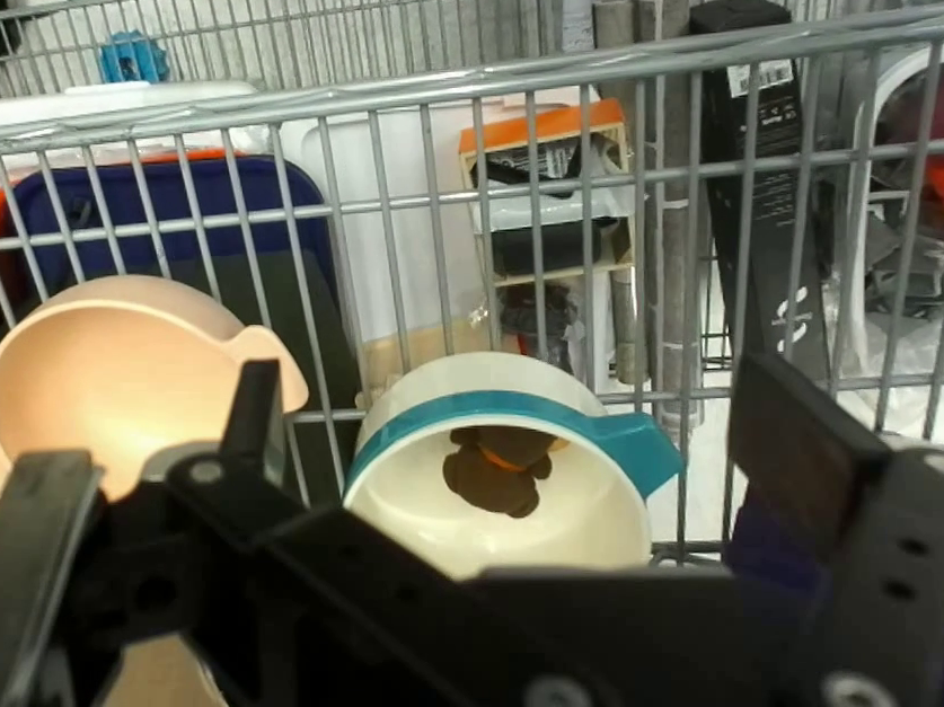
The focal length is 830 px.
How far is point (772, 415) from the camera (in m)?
0.144
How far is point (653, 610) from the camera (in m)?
0.089
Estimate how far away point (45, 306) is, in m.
0.316
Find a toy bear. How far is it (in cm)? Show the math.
Location: (496, 462)
Endpoints: (450, 455), (544, 479)
Apparent span = √((544 − 450)² + (479 − 455)²) = 97 px
Actual span ≈ 4.2 cm
Distance from the camera = focal length × actual span / apparent span = 830 × 4.2 / 97 = 35.9 cm
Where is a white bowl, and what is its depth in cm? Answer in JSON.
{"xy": [482, 387], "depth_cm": 32.6}
